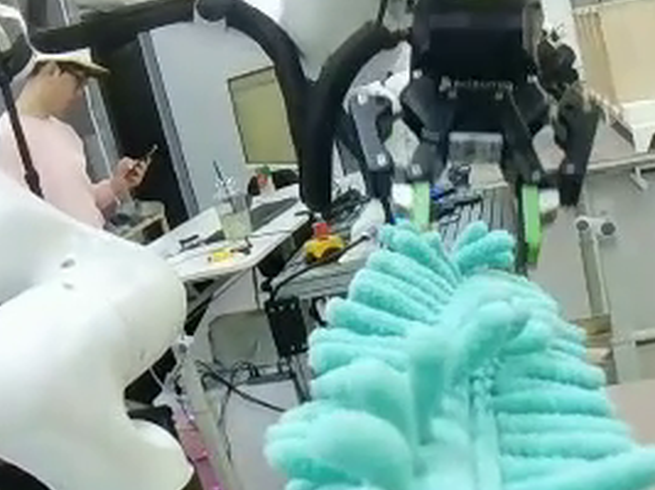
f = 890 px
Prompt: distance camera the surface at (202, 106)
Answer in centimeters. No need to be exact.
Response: around 459 cm

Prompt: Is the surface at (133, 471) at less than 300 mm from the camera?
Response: no

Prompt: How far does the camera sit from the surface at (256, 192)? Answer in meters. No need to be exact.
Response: around 3.19 m

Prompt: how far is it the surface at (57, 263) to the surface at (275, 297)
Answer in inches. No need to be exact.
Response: around 59 in

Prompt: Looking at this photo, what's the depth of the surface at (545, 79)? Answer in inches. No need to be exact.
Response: around 19 in

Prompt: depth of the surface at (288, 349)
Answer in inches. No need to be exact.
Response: around 90 in

